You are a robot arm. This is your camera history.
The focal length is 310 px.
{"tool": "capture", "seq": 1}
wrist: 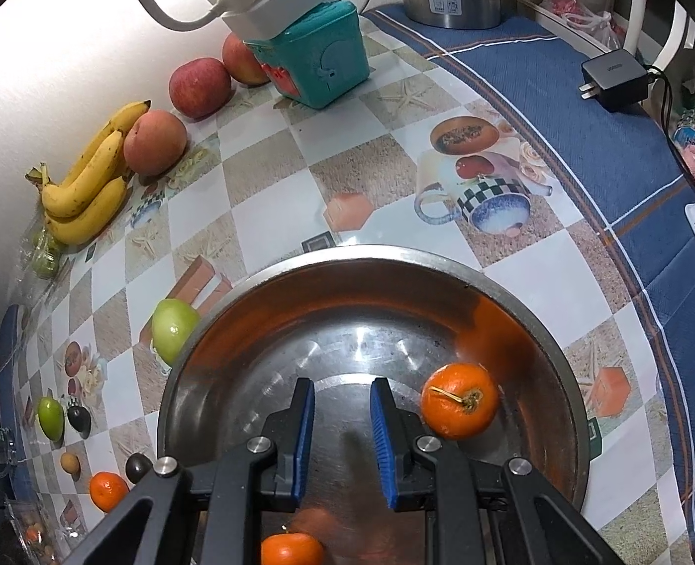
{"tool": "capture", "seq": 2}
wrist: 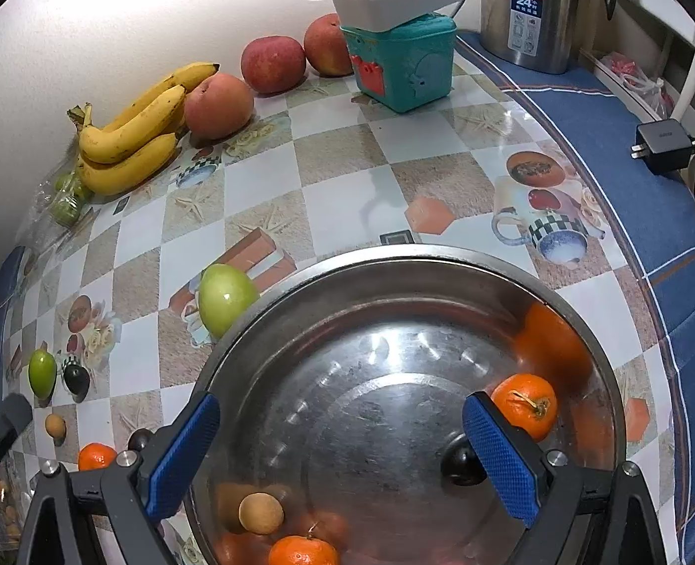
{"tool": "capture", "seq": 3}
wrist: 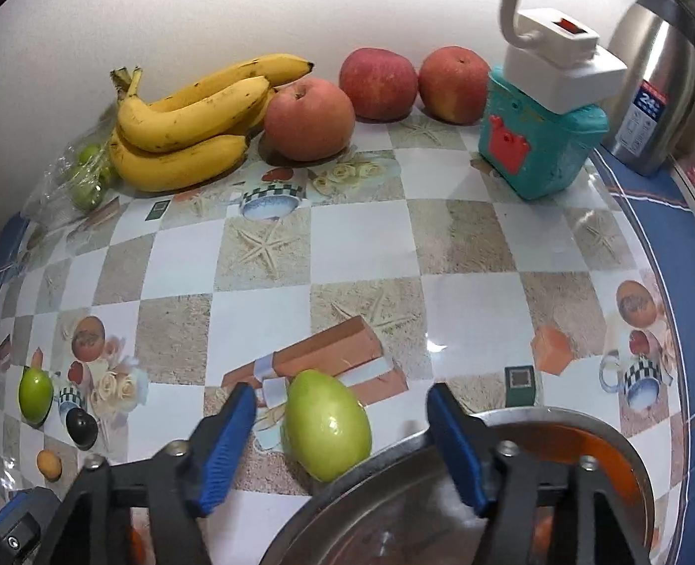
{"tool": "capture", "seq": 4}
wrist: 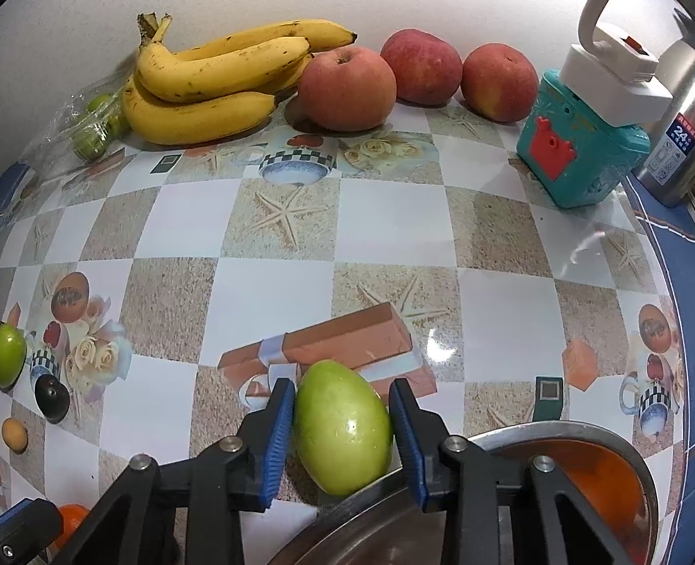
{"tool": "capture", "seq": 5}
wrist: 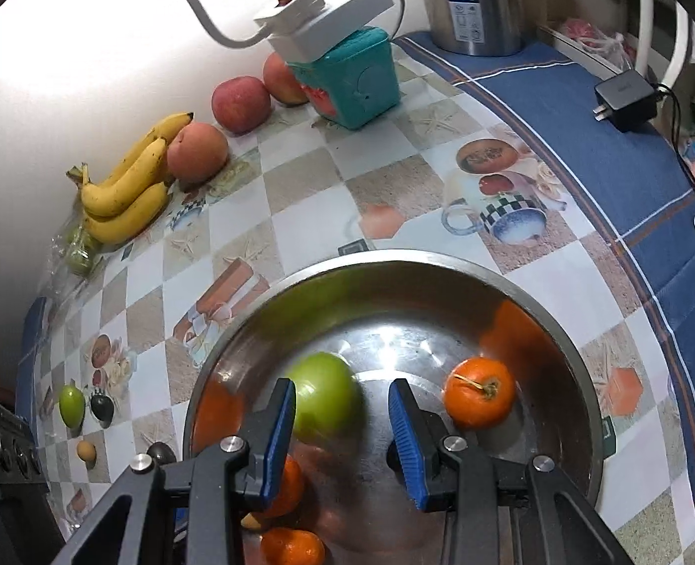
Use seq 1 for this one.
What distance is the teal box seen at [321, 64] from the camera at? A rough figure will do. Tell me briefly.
Roughly 0.20 m.
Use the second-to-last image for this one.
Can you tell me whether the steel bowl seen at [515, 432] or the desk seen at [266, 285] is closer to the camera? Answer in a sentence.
That would be the steel bowl.
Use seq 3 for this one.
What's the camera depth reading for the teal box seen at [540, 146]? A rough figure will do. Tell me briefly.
Estimated at 0.16 m.
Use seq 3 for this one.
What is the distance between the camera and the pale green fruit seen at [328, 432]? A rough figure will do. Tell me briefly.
Close to 0.12 m.
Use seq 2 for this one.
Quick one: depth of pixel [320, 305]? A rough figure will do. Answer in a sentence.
Its depth is about 0.16 m.
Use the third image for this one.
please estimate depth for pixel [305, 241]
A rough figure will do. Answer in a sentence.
It's 0.20 m away.
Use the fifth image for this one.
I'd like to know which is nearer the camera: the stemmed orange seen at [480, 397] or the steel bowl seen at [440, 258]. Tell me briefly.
Looks like the stemmed orange.
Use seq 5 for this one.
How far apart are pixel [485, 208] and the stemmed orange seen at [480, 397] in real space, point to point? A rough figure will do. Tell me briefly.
~0.13 m
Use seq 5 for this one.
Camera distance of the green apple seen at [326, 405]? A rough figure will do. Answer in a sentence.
The camera is 0.15 m from the green apple seen at [326, 405].
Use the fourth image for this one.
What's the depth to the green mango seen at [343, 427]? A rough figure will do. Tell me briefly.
Somewhere near 0.10 m.
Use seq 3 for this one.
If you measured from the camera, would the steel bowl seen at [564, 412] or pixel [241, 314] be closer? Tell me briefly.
Closer: the steel bowl seen at [564, 412]
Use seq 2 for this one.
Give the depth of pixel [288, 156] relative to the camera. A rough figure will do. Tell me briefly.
About 0.24 m.
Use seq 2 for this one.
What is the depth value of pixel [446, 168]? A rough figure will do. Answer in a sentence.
I'd estimate 0.21 m.
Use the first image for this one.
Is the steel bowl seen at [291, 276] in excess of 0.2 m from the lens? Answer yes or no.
no
